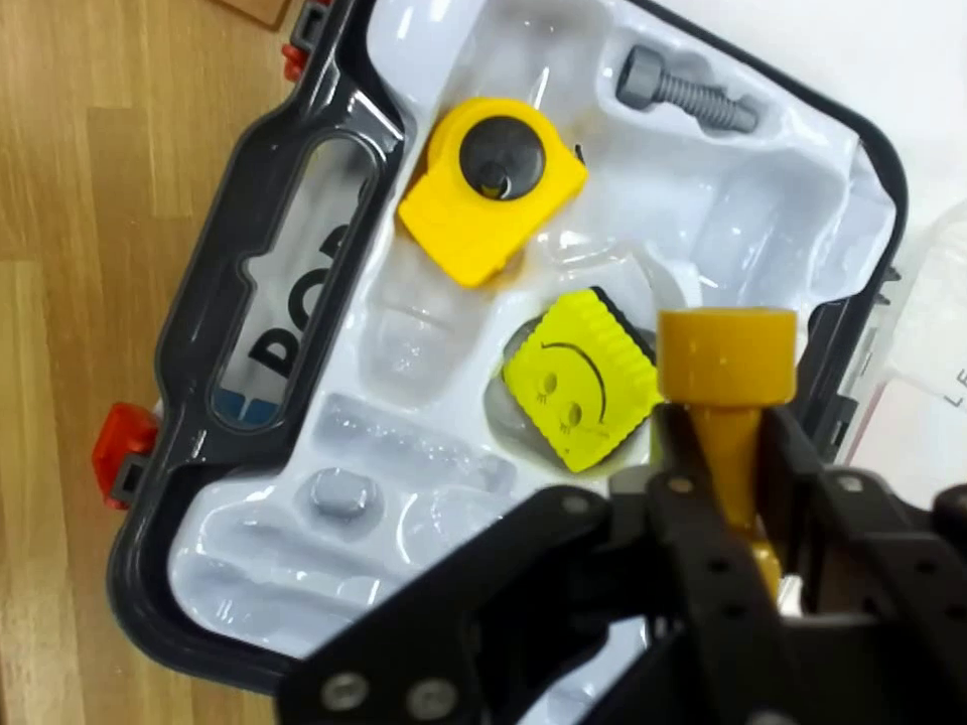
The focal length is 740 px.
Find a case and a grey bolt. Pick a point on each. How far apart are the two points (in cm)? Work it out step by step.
Case: at (188, 332), depth ≈ 24.7 cm
Grey bolt: at (687, 90), depth ≈ 27.3 cm
Difference in the image plane ≈ 19.3 cm
Depth difference = 27.3 - 24.7 = 2.6 cm
Total distance = √(difference in the image plane² + depth difference²) = √(19.3² + 2.6²) = 19.5 cm
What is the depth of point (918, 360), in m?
0.38
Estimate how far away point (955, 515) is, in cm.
11.8
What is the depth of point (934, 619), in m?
0.09
